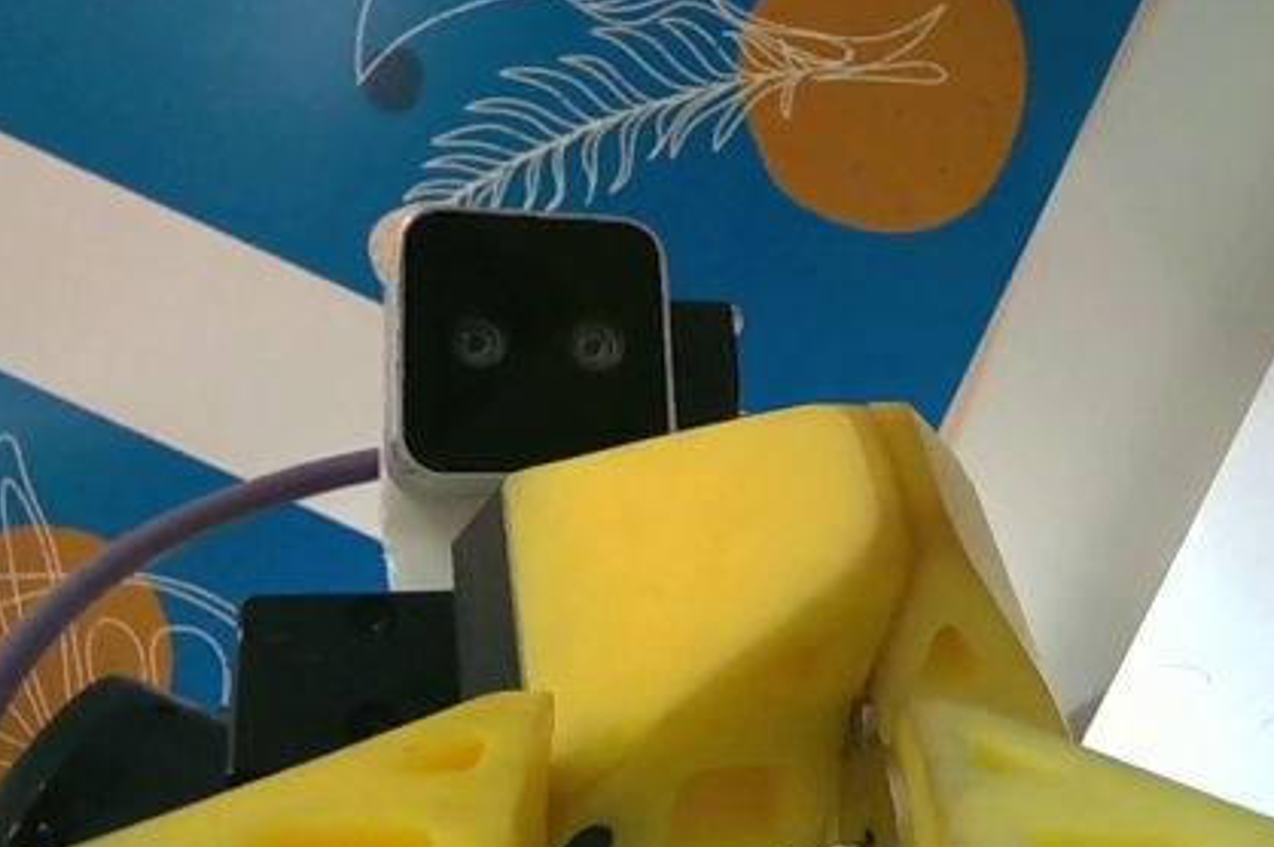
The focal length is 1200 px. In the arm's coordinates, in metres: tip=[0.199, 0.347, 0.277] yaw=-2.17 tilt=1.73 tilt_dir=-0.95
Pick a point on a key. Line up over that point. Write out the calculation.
Key: pixel (857, 784)
Spot straight below the gripper: (730, 758)
Offset right in the image ≈ 0.001 m
Offset up in the image ≈ 0.004 m
Image right, in the arm's axes = (cos(yaw), sin(yaw)) = (cos(-2.17), sin(-2.17)) = (-0.564, -0.826)
Image up, in the arm's axes = (-sin(yaw), cos(yaw)) = (0.826, -0.564)
Move = offset right × image right + offset up × image up = 0.001 × (-0.564, -0.826) + 0.004 × (0.826, -0.564) = (0.003, -0.003) m
Goal = tip + move = (0.199, 0.347) + (0.003, -0.003) = (0.202, 0.344) m
Distance to move = √(0.003² + (-0.003)²) = 0.004 m
Lined up to begin with (within 0.02 m)? 0.004 < 0.02, so yes
